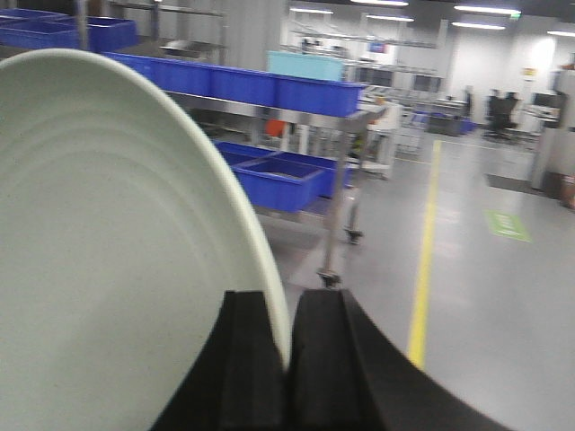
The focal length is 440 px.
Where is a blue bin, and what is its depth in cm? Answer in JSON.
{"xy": [326, 98], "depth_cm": 160.0}
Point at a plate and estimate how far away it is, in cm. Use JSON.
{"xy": [130, 228], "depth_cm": 16.0}
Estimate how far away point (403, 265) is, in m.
2.981
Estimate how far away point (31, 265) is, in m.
0.179
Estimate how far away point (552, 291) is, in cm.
280.7
